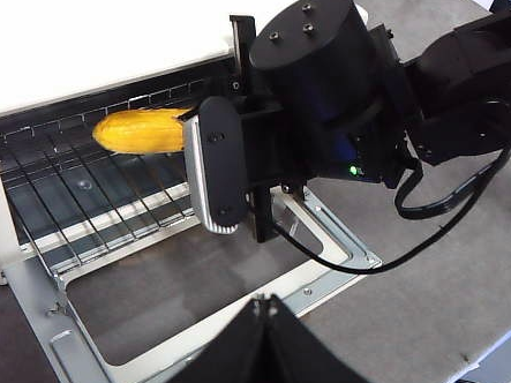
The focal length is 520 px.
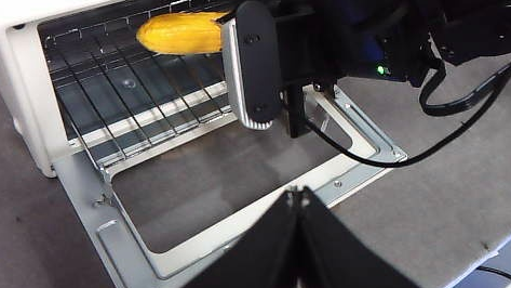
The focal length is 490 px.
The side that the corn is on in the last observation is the left.
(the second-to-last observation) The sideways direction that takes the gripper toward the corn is left.
